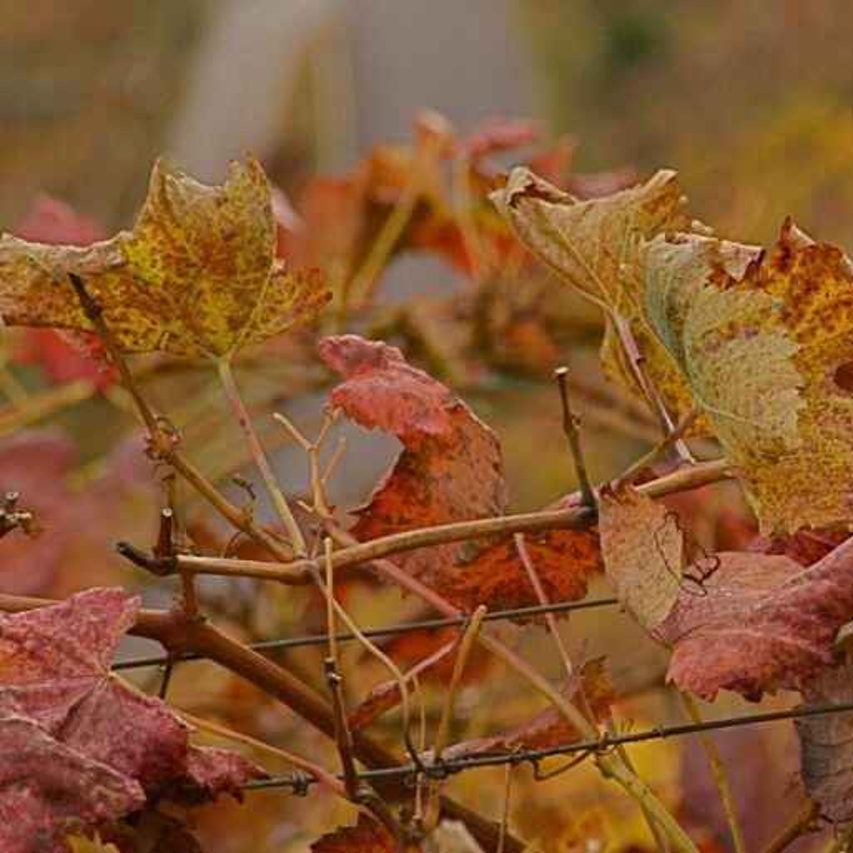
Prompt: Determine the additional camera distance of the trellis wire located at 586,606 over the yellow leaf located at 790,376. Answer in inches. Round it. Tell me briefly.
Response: Roughly 6 in farther from the camera.

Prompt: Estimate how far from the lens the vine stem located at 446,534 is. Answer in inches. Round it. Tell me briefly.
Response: Maybe 36 in.

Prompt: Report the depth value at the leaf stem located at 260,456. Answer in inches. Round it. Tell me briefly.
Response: Roughly 38 in.

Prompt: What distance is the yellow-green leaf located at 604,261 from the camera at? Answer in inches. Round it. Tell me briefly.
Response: Roughly 37 in.

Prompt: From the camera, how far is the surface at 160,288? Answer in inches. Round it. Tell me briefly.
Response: 38 in.

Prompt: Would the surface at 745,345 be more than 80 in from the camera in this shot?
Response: no

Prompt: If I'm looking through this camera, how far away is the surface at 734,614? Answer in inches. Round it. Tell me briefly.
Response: It's roughly 36 in from the lens.

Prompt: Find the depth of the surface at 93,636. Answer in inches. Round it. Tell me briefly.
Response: 36 in.

